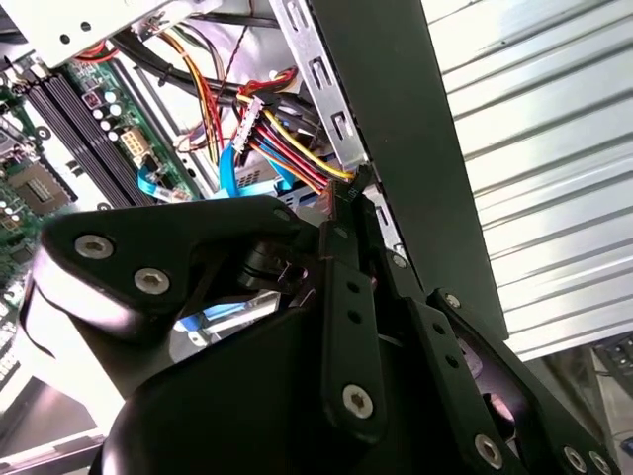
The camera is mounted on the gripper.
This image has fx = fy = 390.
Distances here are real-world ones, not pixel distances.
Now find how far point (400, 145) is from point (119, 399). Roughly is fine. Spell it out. Fourteen centimetres.
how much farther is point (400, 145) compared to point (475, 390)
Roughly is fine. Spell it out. Eight centimetres.
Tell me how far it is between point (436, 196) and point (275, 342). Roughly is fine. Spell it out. Twelve centimetres.
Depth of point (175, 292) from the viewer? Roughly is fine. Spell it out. Seven centimetres.
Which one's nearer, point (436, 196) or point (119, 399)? Point (119, 399).
